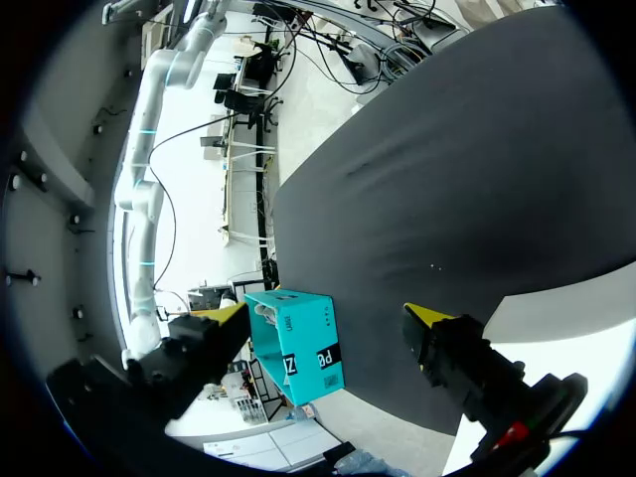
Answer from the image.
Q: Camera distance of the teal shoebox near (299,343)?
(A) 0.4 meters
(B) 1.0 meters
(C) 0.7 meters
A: (A) 0.4 meters
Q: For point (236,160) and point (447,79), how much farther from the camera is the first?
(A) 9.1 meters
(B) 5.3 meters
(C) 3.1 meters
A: (C) 3.1 meters
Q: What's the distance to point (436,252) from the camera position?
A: 0.3 meters
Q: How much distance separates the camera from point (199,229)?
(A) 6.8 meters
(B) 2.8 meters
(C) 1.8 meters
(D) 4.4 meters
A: (B) 2.8 meters
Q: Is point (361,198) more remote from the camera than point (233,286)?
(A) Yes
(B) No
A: (B) No
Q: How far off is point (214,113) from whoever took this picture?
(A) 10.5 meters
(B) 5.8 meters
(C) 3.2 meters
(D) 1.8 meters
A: (C) 3.2 meters
